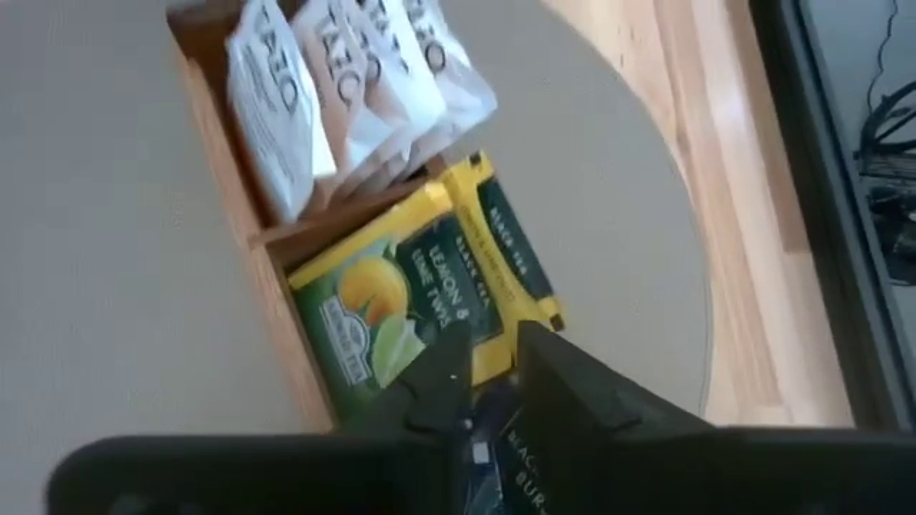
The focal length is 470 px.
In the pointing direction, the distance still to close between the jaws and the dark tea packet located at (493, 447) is 0.3 inches.
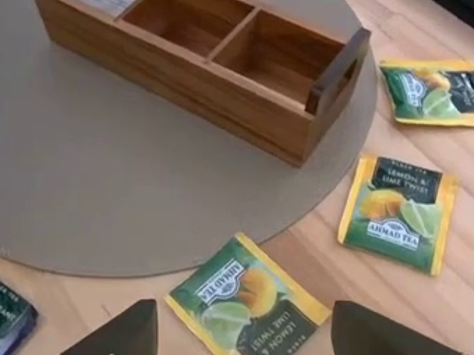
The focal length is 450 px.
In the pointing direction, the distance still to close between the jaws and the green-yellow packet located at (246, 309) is 5.5 inches.
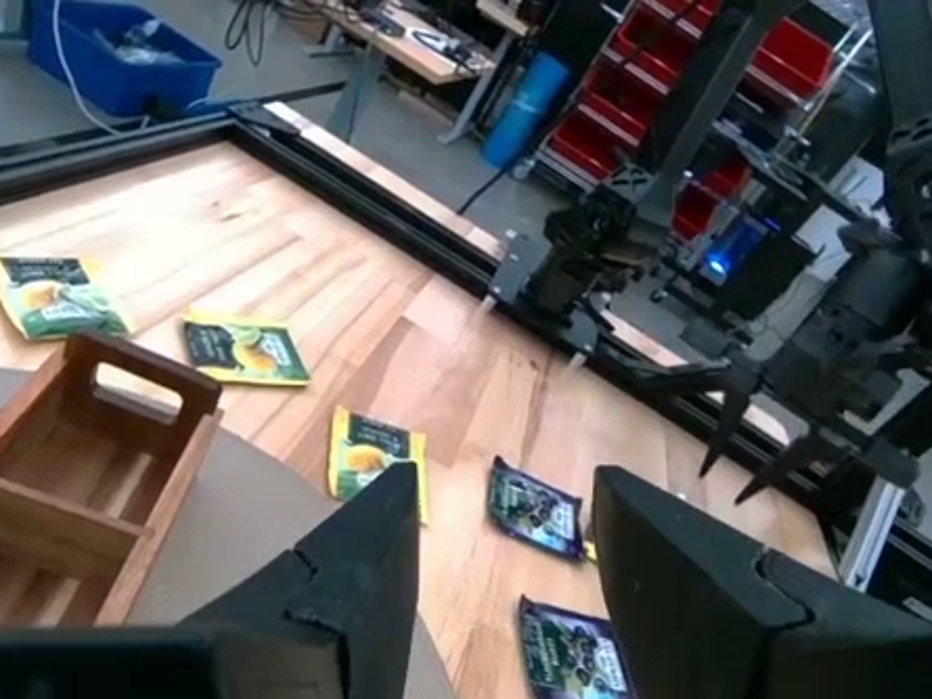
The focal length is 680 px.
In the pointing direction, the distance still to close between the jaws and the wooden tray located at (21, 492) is 4.8 inches.
